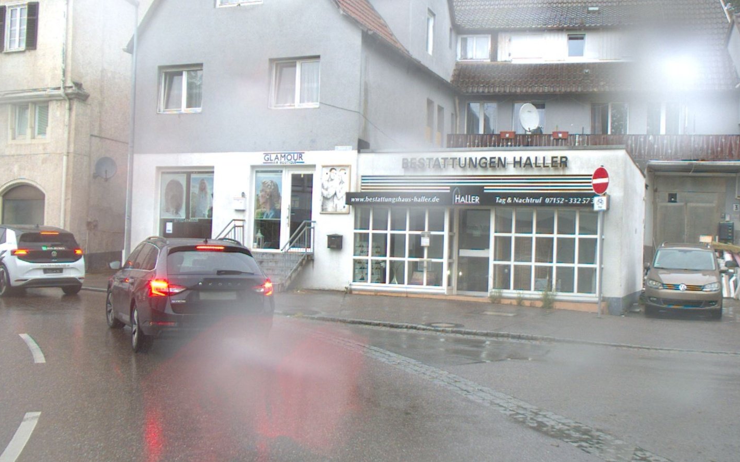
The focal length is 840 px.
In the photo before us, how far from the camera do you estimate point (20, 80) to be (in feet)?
92.4

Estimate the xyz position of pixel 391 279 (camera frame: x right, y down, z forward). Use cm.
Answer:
(56, 120, 2184)

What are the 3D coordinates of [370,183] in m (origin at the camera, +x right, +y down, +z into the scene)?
(0.01, -1.24, 22.91)

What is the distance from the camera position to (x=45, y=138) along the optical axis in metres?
28.1

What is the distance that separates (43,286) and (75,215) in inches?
348

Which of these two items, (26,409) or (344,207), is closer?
(26,409)

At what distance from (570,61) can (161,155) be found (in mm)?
15466

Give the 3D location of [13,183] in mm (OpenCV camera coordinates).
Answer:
(-11758, -1492, 28556)

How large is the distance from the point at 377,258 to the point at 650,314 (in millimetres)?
7019

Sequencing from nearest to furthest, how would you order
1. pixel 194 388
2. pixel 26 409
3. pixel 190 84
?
pixel 26 409
pixel 194 388
pixel 190 84

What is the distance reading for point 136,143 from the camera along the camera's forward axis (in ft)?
85.6

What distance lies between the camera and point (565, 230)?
20668 millimetres

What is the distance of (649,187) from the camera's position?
2904 centimetres

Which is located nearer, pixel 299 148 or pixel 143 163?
pixel 299 148

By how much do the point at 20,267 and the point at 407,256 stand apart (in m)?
9.03

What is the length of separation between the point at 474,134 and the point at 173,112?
10744mm

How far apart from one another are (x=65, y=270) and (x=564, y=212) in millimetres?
11825

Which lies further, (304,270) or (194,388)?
(304,270)

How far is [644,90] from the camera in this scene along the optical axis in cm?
2933

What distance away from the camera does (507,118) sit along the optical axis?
31.1m

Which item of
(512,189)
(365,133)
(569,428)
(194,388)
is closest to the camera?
(569,428)

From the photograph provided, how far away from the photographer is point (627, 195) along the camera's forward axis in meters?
20.0

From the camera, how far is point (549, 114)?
1211 inches
